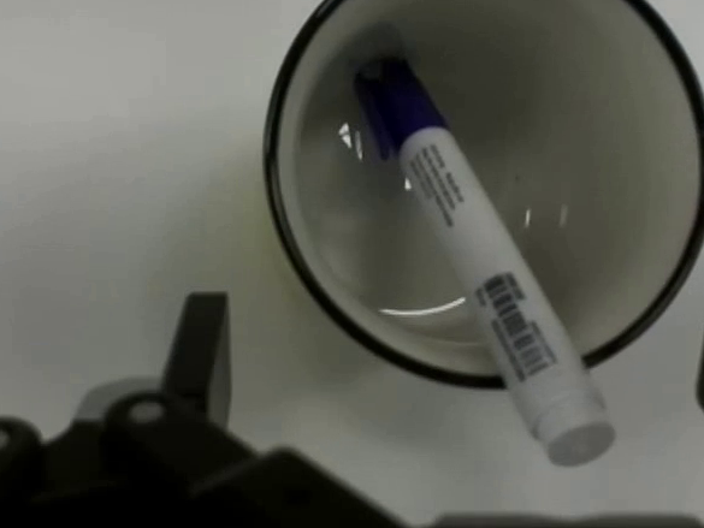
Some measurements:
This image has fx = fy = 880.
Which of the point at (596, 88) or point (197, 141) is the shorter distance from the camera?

The point at (596, 88).

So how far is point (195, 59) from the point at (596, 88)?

118 mm.

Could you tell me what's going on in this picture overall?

A pale, round vessel with a dark rim sits on a plain whitish surface, and a white marker with a purple-blue cap leans inside it, its other end poking out over the rim. Dark parts of a gripper show along the bottom and at the right edge. The lighting is rather dim, with a few bright reflections on the vessel's glossy inside.

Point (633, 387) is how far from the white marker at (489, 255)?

118 mm.

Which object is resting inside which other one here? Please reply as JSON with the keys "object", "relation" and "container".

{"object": "marker", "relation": "in", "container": "round, dark-rimmed bowl or mug"}

